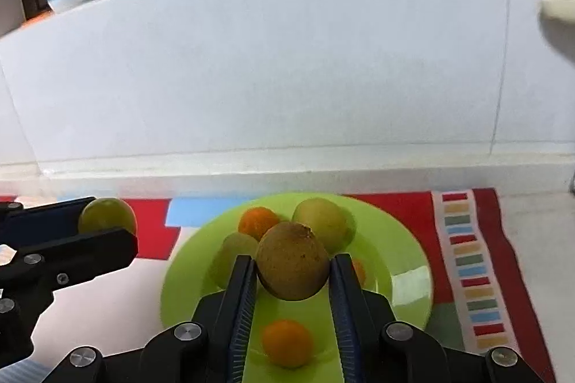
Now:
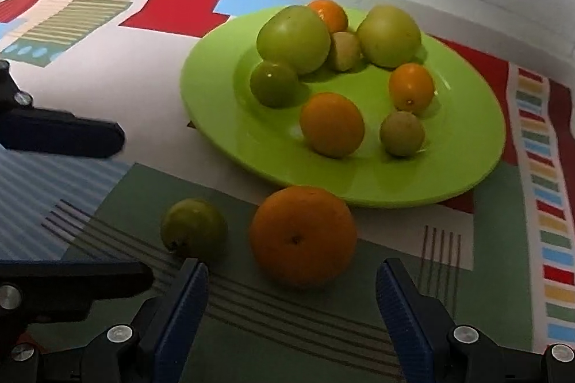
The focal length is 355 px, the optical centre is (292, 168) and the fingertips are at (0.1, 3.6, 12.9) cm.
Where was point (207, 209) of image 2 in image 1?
out of view
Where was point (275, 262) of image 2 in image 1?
out of view
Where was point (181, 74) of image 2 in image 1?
[161, 299]
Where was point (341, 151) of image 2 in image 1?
[300, 363]
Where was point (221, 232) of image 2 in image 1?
out of view
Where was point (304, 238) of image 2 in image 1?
out of view
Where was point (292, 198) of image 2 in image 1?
out of view
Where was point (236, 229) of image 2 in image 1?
out of view
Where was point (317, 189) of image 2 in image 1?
out of view
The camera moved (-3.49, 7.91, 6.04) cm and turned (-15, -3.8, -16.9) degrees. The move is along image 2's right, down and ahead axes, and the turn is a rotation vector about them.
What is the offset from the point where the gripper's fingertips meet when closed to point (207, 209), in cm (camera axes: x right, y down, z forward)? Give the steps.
Match in image 1: out of view, so can't triangulate
Depth by eye ≈ 14.2 cm
Right of the camera = (x − centre x) × depth ÷ focal length = (207 − 292) × 14.2 ÷ 355 = -3.4 cm
Down from the camera = (y − centre y) × depth ÷ focal length = (209 − 168) × 14.2 ÷ 355 = 1.6 cm
From the fingertips = (right, down, depth) − fingertips = (-3.4, 1.6, 14.2) − (0.1, 3.6, 12.9) = (-3.5, -2.0, 1.3) cm
Between the fingers? no
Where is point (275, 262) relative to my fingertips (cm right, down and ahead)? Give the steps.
Match in image 1: out of view, so can't triangulate
Depth by eye ≈ 12.9 cm
Right of the camera = (x − centre x) × depth ÷ focal length = (275 − 292) × 12.9 ÷ 355 = -0.6 cm
Down from the camera = (y − centre y) × depth ÷ focal length = (262 − 168) × 12.9 ÷ 355 = 3.4 cm
From the fingertips = (right, down, depth) − fingertips = (-0.6, 3.4, 12.9) − (0.1, 3.6, 12.9) = (-0.7, -0.2, 0.0) cm
Between the fingers? yes
